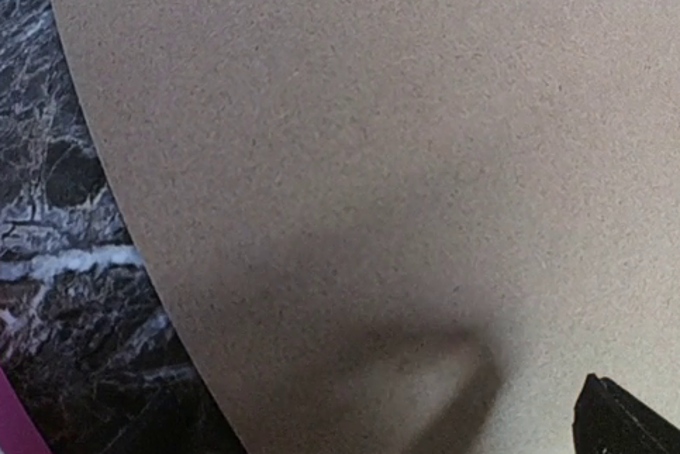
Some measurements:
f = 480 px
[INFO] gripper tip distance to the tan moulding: 76 mm
